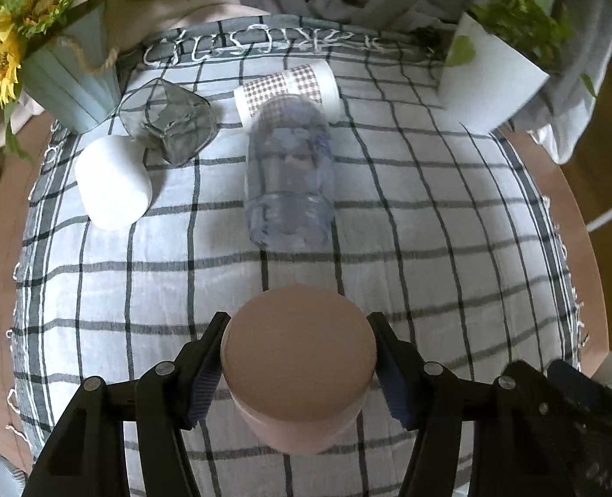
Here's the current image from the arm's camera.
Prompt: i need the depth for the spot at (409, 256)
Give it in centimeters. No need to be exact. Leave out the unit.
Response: 23

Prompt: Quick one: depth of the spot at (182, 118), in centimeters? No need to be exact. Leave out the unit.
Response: 20

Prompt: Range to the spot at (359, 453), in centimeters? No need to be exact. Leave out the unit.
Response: 16

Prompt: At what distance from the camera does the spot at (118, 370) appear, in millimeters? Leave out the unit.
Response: 166

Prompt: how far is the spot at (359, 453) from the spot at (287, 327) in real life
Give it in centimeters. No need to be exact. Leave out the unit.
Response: 16

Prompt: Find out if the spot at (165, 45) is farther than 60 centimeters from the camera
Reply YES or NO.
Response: NO

